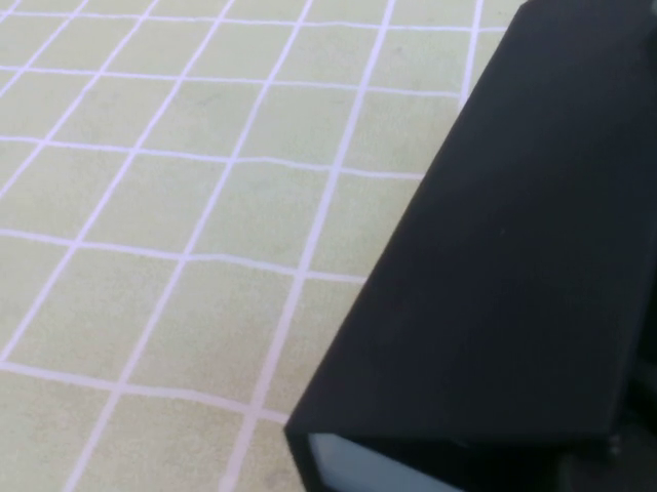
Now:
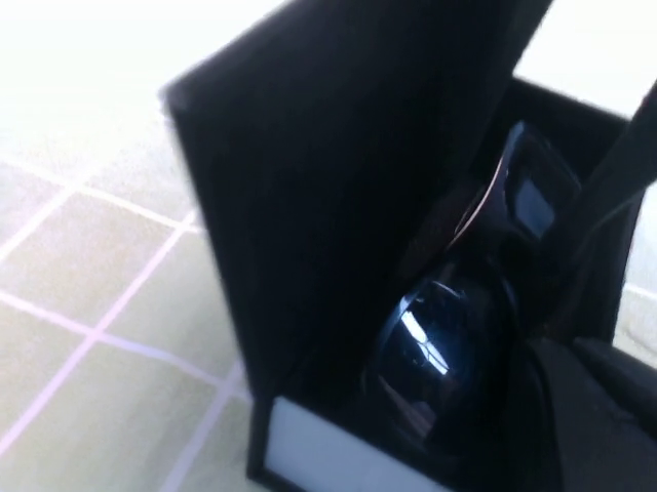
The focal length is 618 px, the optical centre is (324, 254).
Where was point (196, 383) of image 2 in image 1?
[222, 414]
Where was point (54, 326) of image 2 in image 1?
[81, 388]
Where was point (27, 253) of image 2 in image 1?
[44, 322]
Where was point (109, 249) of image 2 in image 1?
[118, 298]
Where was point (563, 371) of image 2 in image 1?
on the gripper
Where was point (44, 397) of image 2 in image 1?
[83, 459]
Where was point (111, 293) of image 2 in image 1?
[127, 342]
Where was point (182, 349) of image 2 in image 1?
[203, 382]
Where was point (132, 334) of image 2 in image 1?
[154, 378]
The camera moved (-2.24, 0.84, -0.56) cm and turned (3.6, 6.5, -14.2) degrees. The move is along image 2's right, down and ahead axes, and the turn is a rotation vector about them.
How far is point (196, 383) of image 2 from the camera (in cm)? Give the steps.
In image 1: (222, 414)
Lens distortion: small
Corrected for the turn = (222, 414) rotated by (-3.6, -6.5, 14.2) degrees = (103, 421)
Shift in x = 103 - 196 = -93 px
Pixels from centre = 103 - 324 = -221 px
Depth = (focal length × move right - pixels from centre × move ahead) / shift = (618 × (-2.24) - (-221) × (-0.56)) / (-93) = (-1384.32 - 123.76) / (-93) = -1508.08 / (-93) = 16.2 cm
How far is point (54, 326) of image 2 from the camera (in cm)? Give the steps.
In image 1: (81, 388)
Lens distortion: small
Corrected for the turn = (81, 388) rotated by (-3.6, -6.5, 14.2) degrees = (-40, 360)
Shift in x = -40 - 54 = -94 px
Pixels from centre = -40 - 324 = -364 px
Depth = (focal length × move right - pixels from centre × move ahead) / shift = (618 × (-2.24) - (-364) × (-0.56)) / (-94) = (-1384.32 - 203.84) / (-94) = -1588.16 / (-94) = 16.9 cm
